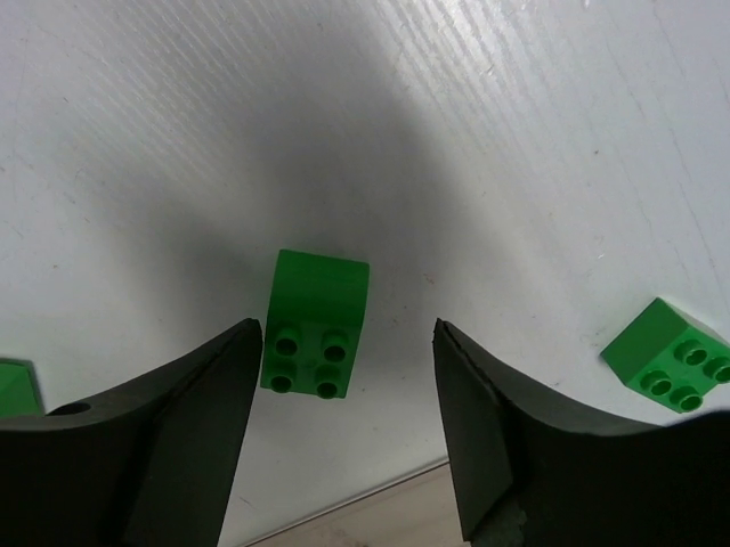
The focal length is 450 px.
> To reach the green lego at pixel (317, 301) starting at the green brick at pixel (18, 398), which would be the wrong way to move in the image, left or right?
left
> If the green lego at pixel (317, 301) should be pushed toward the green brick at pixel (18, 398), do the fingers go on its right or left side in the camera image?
right
